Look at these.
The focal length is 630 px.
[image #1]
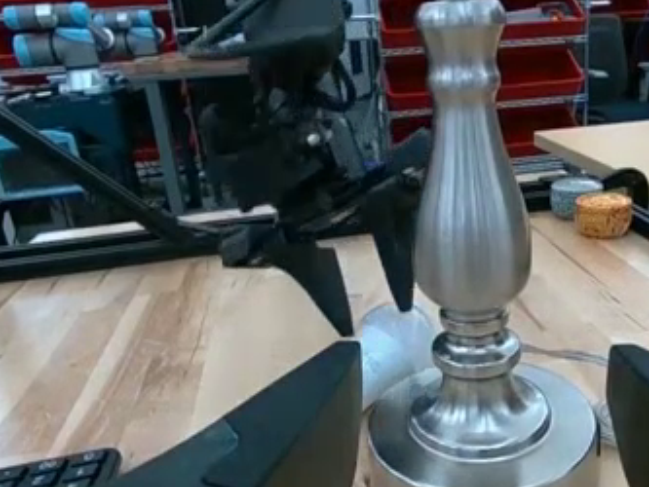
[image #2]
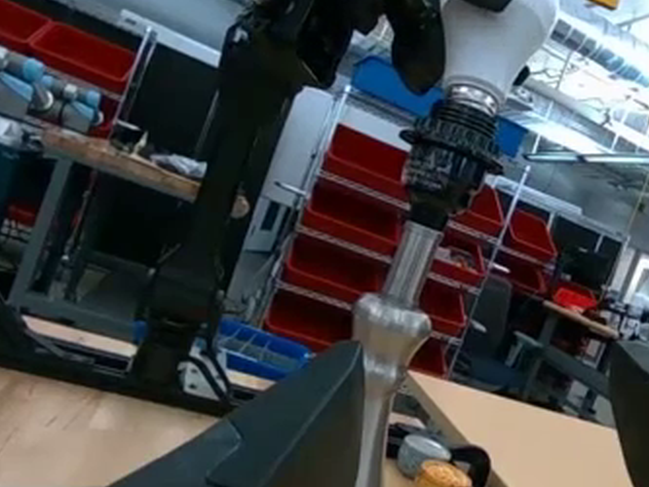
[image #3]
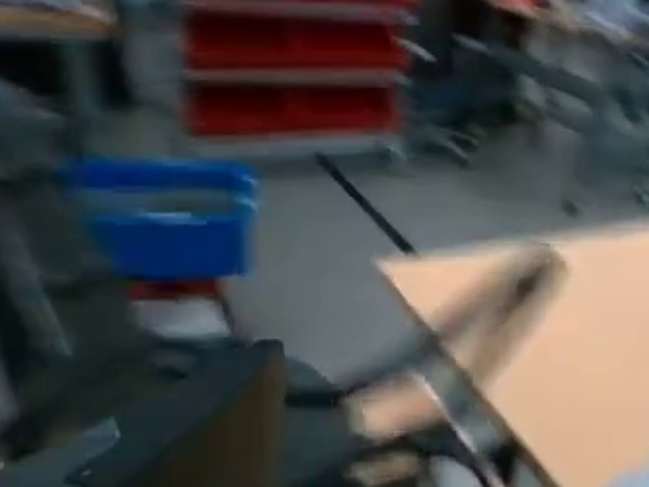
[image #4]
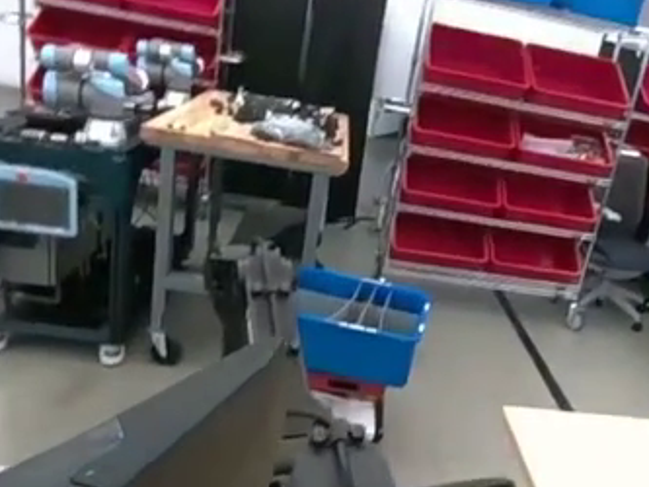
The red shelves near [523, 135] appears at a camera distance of 342cm.
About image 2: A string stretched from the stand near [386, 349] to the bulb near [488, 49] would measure 15cm.
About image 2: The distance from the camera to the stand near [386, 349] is 30cm.
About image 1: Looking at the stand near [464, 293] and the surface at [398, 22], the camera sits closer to the stand near [464, 293].
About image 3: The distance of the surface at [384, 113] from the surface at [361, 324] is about 163cm.
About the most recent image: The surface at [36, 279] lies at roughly 270cm from the camera.
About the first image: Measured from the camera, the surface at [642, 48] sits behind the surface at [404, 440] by 343cm.
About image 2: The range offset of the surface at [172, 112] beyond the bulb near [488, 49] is 409cm.
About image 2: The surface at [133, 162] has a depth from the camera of 242cm.
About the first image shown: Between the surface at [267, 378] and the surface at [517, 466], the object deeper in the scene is the surface at [267, 378].
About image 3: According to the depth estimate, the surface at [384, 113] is 359cm from the camera.
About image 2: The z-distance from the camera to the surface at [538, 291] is 424cm.
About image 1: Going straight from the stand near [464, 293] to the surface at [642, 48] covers 419cm.
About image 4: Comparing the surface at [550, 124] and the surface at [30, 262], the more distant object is the surface at [550, 124].
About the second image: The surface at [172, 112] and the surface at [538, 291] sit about 275cm from each other.
